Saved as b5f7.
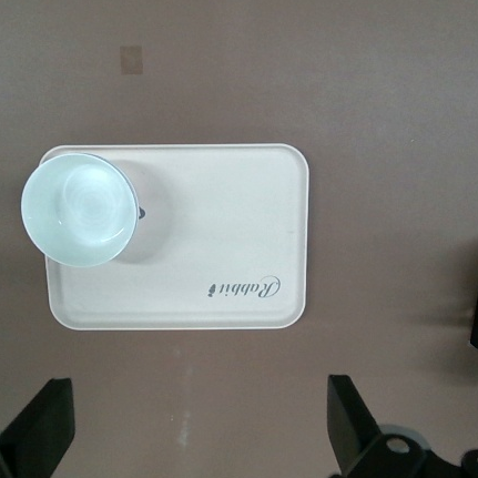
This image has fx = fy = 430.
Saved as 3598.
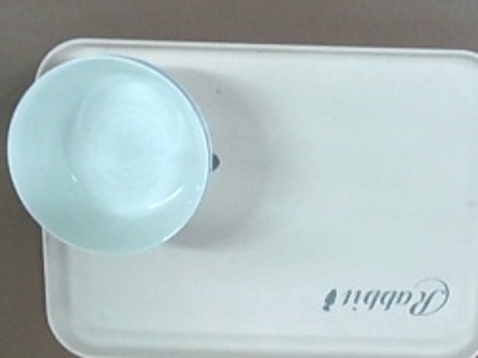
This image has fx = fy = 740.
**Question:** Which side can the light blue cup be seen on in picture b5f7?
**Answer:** Left.

